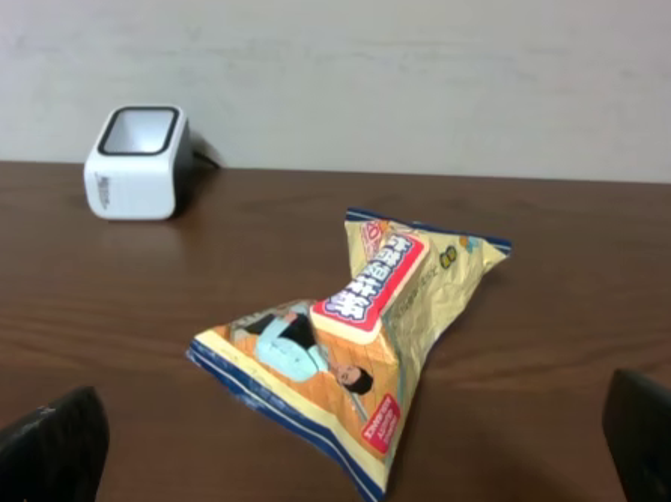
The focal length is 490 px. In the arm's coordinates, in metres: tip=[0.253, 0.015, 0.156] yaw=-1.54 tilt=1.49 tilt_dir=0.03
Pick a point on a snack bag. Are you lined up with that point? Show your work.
Snack bag: pixel (316, 359)
Where the gripper would land, going straight down: below the image
Gap right in the image ≈ -0.015 m
Gap up in the image ≈ 0.133 m
Image right, in the arm's axes = (cos(yaw), sin(yaw)) = (cos(-1.54), sin(-1.54)) = (0.031, -1.000)
Image up, in the arm's axes = (-sin(yaw), cos(yaw)) = (1.000, 0.031)
Move = gap right · image right + gap up · image up = -0.015 · (0.031, -1.000) + 0.133 · (1.000, 0.031) = (0.133, 0.019) m
Target = tip + move = (0.253, 0.015) + (0.133, 0.019) = (0.386, 0.034) m
Distance to move = √(0.133² + 0.019²) = 0.134 m
Lined up (within 0.02 m)? 0.134 ≥ 0.02, so no
